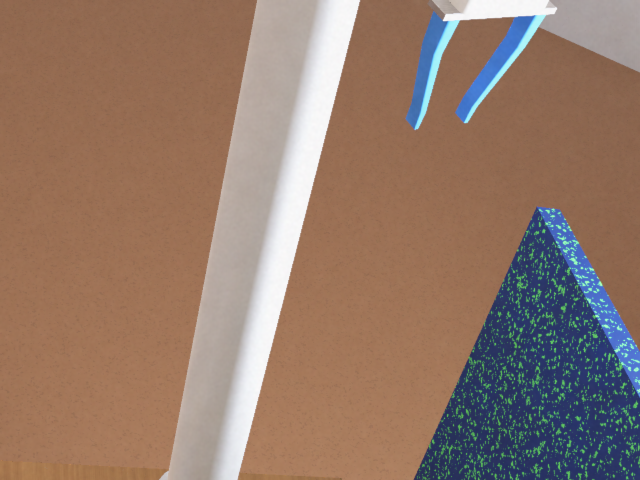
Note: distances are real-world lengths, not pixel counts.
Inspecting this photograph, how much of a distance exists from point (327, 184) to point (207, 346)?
198.2 cm

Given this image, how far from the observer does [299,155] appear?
604 millimetres

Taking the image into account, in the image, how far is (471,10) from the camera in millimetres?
898

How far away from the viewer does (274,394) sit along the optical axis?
6.873ft

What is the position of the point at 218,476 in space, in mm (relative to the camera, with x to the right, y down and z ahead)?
(-64, 150, 787)

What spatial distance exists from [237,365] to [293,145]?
0.167 m

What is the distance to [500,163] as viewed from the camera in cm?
296.9

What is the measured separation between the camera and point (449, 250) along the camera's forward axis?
260.1 cm

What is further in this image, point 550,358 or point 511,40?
point 511,40

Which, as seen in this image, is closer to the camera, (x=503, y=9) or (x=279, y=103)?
(x=279, y=103)

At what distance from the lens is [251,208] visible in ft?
2.058

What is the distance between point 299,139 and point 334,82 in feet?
0.108

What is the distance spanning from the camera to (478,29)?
11.761 feet

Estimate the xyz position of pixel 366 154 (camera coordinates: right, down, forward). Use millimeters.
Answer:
(106, -195, 2830)

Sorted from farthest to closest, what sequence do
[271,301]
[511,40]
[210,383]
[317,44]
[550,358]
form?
[511,40]
[550,358]
[210,383]
[271,301]
[317,44]

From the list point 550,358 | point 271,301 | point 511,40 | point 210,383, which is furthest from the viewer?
point 511,40

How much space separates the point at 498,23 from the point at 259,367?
121.06 inches

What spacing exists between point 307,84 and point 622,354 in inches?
14.33

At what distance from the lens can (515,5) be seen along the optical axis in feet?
3.019

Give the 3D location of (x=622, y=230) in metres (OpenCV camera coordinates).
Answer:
(0.698, -0.022, 2.868)

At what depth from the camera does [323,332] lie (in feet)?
7.433

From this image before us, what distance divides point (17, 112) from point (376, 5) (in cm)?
129.5
